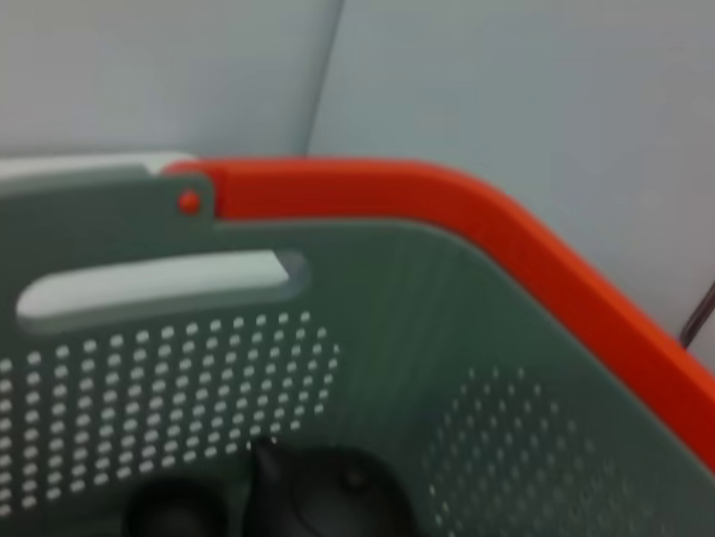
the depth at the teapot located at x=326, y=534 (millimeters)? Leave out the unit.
379
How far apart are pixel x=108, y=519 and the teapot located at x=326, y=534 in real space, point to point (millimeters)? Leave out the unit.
101
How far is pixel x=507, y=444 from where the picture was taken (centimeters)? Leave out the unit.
36.9
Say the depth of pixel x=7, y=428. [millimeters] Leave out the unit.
334
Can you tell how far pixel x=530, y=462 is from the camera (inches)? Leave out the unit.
14.1
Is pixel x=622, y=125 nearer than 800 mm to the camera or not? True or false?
true
